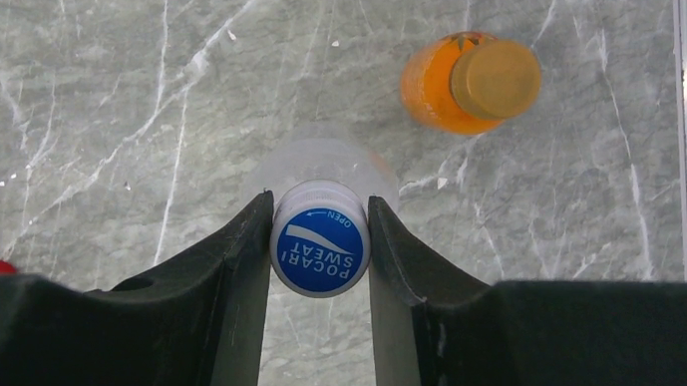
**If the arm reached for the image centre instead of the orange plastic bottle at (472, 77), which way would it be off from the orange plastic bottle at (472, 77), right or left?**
left

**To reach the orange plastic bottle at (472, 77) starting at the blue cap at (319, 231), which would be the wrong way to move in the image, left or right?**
left

